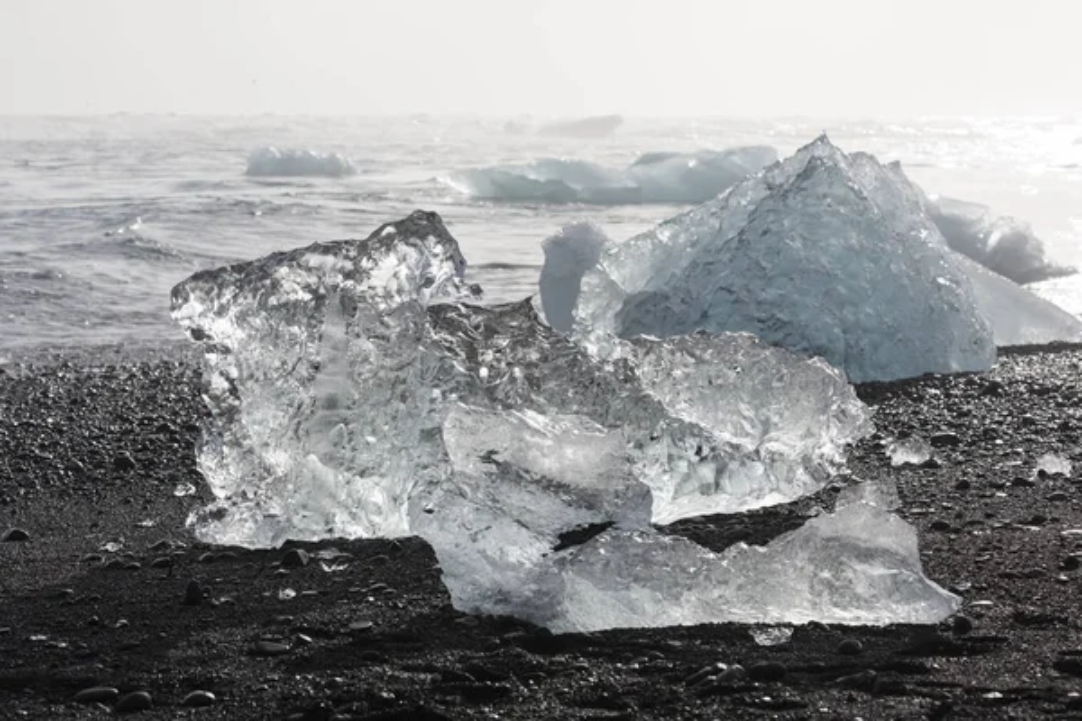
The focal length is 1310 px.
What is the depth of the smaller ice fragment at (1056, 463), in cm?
495.3
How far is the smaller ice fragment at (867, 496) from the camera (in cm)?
389.4
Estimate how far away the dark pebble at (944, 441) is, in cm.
555.1
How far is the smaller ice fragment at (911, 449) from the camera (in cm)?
527.7
